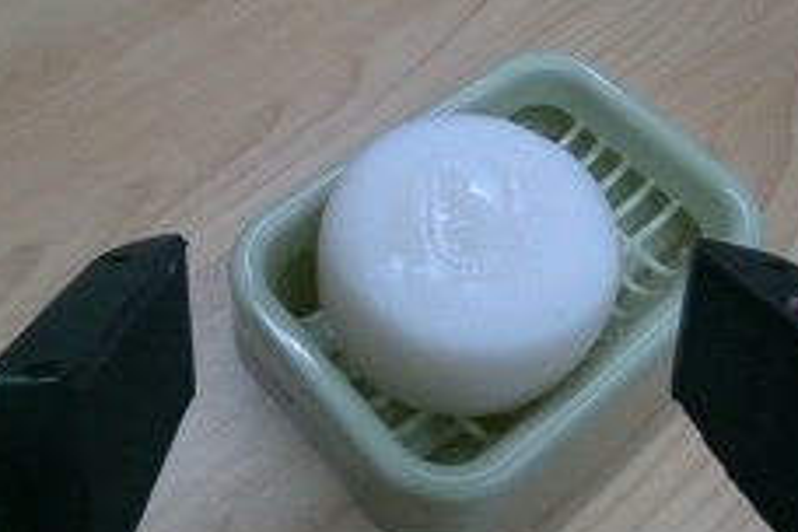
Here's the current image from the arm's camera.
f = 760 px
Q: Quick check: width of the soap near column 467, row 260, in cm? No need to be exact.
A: About 6cm.
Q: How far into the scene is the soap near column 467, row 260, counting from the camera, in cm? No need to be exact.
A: About 15cm.
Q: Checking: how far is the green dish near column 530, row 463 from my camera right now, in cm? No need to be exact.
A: About 16cm.
